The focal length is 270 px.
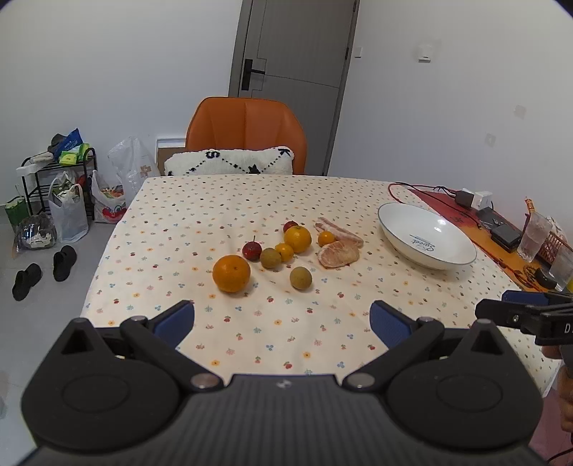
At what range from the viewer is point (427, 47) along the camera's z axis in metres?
1.012

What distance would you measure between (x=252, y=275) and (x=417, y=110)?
54.55 inches

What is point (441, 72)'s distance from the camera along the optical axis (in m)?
0.977

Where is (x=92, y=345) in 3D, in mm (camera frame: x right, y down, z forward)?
(-60, 33, 63)

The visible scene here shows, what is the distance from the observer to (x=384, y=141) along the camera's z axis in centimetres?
151.1

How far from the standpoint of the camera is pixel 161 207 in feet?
1.463

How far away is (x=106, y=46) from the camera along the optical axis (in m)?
1.162

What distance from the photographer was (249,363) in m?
0.226

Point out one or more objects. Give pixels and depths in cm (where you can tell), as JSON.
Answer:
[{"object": "orange chair", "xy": [247, 132], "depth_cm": 101.4}, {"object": "glass", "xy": [533, 236]}, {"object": "empty white bowl", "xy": [426, 236], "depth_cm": 48.5}, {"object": "red fruit", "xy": [252, 251], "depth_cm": 34.9}]

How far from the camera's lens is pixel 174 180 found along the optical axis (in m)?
0.554

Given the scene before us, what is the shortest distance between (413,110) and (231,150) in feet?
3.432

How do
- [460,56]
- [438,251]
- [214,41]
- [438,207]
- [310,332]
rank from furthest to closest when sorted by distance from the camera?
[214,41], [460,56], [438,207], [438,251], [310,332]

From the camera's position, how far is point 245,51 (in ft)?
4.993

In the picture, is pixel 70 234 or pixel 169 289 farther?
pixel 70 234

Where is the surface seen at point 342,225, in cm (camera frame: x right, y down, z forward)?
(10.7, -2.6, 47.9)

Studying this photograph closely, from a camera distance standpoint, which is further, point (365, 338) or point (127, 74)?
point (127, 74)

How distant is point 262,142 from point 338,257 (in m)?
0.802

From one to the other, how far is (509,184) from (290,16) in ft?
5.826
